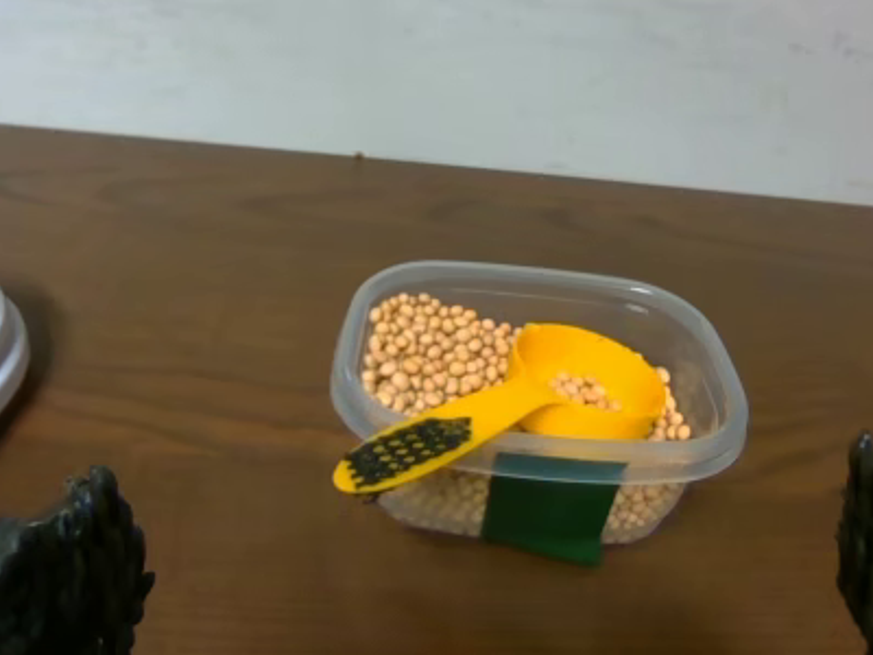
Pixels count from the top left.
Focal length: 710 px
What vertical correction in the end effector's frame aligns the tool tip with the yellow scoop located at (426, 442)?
down: 6.9 centimeters
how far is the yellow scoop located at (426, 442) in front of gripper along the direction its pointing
11.0 centimeters
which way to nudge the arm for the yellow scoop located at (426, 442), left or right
left
